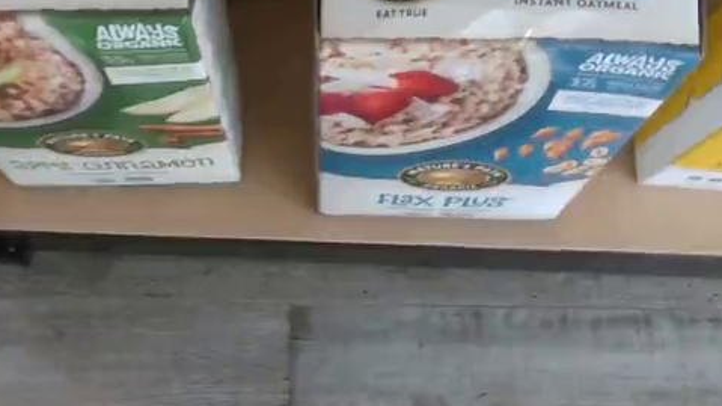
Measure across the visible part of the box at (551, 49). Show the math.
Physical size: about 12.1 cm
Edge pixels: (320, 49), (698, 49)
Size in pixels = 698 - 320 = 378 px
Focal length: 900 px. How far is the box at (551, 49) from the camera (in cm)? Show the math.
Depth = focal length * physical size / size in pixels = 900 * 12.1 / 378 = 28.8 cm
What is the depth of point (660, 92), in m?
0.319
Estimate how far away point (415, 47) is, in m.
0.300
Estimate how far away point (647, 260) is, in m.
0.508
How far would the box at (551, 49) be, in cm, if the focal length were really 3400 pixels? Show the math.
Depth = focal length * physical size / size in pixels = 3400 * 12.1 / 378 = 108.8 cm
